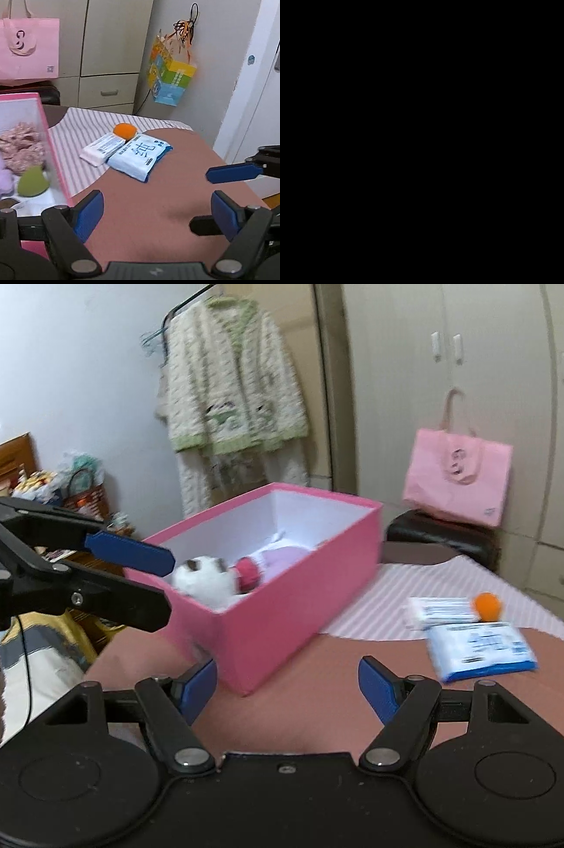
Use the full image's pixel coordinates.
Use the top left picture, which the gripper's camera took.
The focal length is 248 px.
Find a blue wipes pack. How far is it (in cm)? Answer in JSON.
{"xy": [141, 157], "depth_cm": 45.0}
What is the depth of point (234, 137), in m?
0.933
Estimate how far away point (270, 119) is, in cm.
96.6
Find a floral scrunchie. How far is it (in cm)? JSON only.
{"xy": [20, 146], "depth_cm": 35.5}
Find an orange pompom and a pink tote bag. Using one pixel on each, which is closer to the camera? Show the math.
Orange pompom: pixel (125, 130), depth ≈ 48.7 cm
Pink tote bag: pixel (21, 49), depth ≈ 81.0 cm
Depths: 48.7 < 81.0
Answer: orange pompom
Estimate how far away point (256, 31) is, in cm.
69.2
